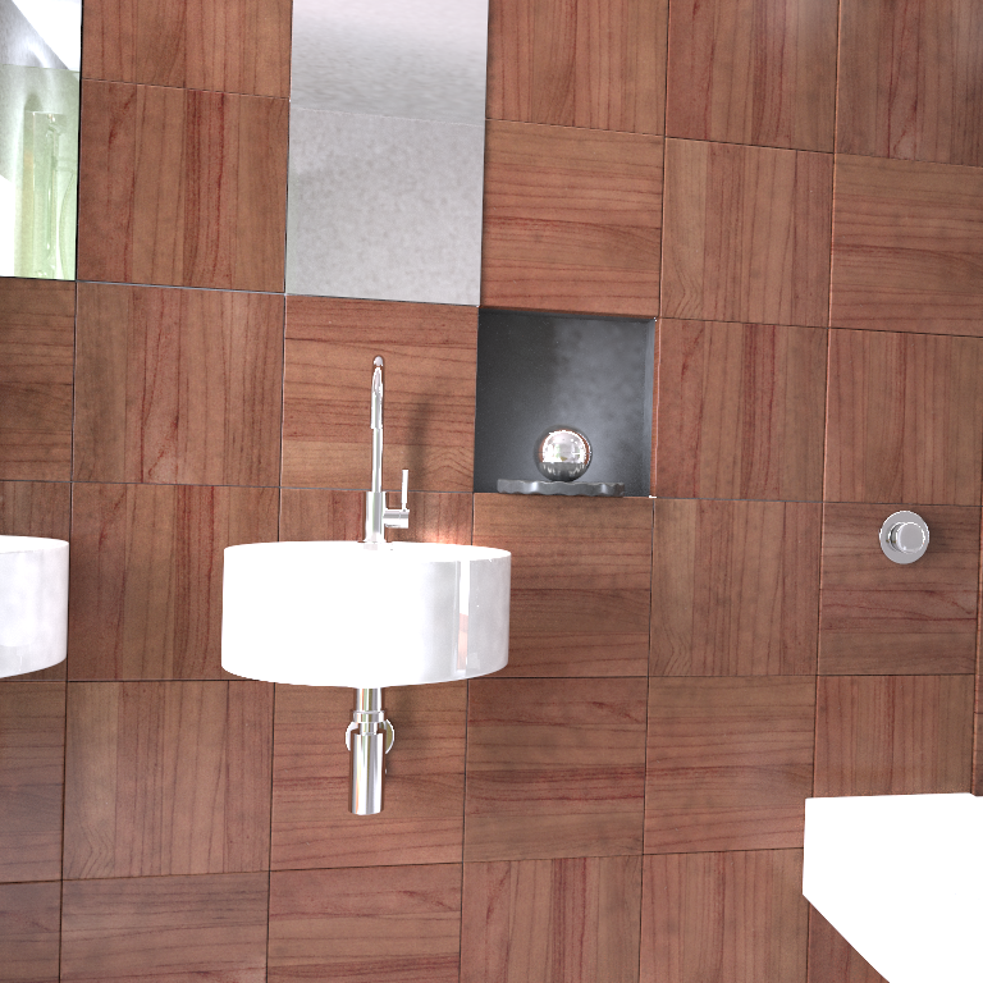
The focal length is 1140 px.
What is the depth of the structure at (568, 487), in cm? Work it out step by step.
Edges: (496, 486), (625, 490)
True span ~ 22.4 cm
Apparent span = sqrt((625 - 496)**2 + (490 - 486)**2) = 129 px
Depth = focal length * true span / apparent span = 1140 * 22.4 / 129 = 198.0 cm
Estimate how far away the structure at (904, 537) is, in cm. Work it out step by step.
Edges: (904, 510), (904, 564)
True span ~ 9.9 cm
Apparent span = 564 - 510 = 54 px
Depth = focal length * true span / apparent span = 1140 * 9.9 / 54 = 209.0 cm
